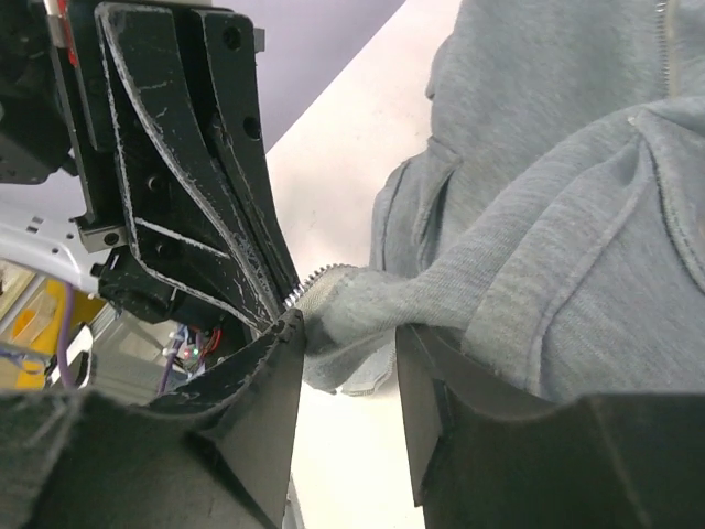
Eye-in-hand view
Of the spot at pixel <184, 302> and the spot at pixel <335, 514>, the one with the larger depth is the spot at pixel <184, 302>.
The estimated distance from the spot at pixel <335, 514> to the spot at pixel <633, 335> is 10 inches.
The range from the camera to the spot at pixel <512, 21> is 12 inches.
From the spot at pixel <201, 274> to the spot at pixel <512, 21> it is 11 inches.
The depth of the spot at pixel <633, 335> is 5 inches.
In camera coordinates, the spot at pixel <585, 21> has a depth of 12 inches.
